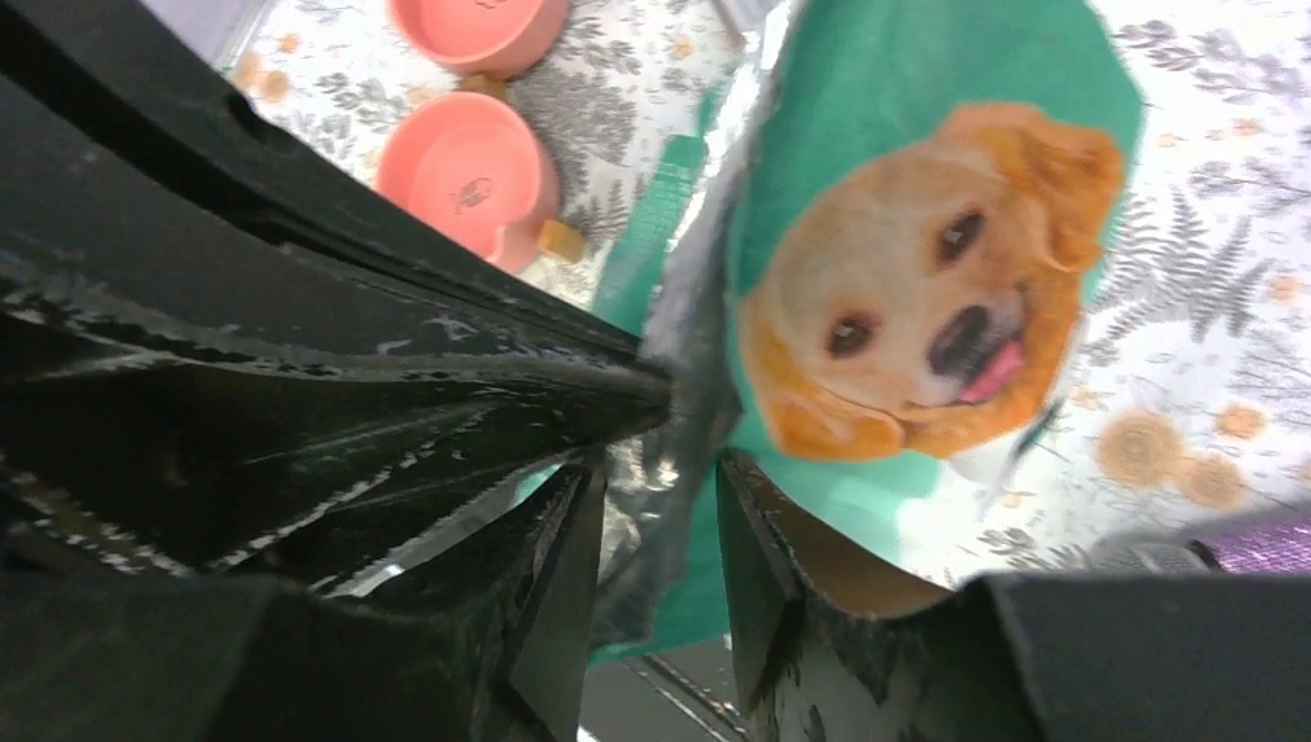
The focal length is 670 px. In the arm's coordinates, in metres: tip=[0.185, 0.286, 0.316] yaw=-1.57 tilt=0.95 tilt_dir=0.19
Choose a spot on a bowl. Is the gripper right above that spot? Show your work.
Bowl: pixel (489, 37)
Going straight down, the gripper lands at: (784, 429)
Offset right in the picture ~ -0.203 m
Offset up in the picture ~ 0.286 m
Picture right, in the arm's axes = (cos(yaw), sin(yaw)) = (cos(-1.57), sin(-1.57)) = (0.001, -1.000)
Picture up, in the arm's axes = (-sin(yaw), cos(yaw)) = (1.000, 0.001)
Move = offset right * picture right + offset up * picture up = -0.203 * (0.001, -1.000) + 0.286 * (1.000, 0.001) = (0.286, 0.203) m
Goal = tip + move = (0.185, 0.286) + (0.286, 0.203) = (0.471, 0.489) m
Distance to move = sqrt(0.286**2 + 0.203**2) = 0.351 m
Lined up (within 0.02 m)? 0.351 >= 0.02, so no
